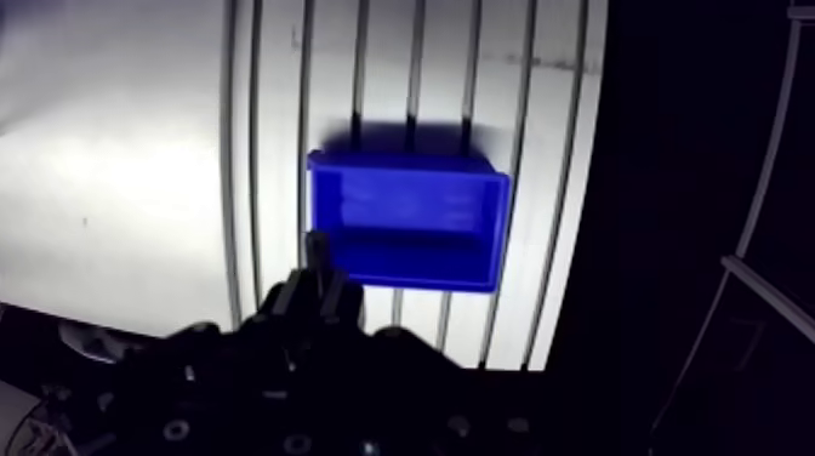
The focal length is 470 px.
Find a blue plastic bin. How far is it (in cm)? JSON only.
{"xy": [409, 207], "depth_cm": 44.2}
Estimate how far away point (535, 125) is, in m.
0.409
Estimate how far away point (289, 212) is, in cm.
44.9
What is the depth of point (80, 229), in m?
0.450
